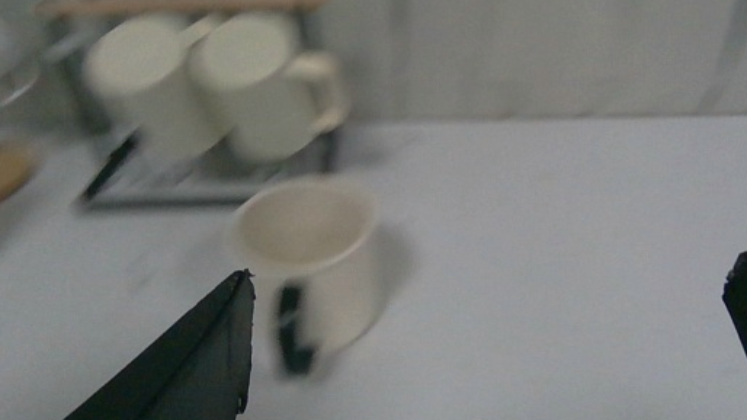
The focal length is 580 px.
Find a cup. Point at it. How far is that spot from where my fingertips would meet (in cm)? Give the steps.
Where the fingertips would meet: pixel (465, 273), depth ≈ 10.0 cm
Cup: pixel (304, 234), depth ≈ 44.9 cm
Ahead = object depth − fingertip depth = 44.9 − 10.0 = 34.9 cm
Right of the fingertips ≈ -9.7 cm
Down from the fingertips ≈ 4.8 cm
Total distance = √(ahead² + right² + down²) = √(34.9² + (-9.7)² + 4.8²) = 36.5 cm
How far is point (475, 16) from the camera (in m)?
0.559
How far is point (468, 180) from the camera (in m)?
0.556
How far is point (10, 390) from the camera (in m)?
0.374
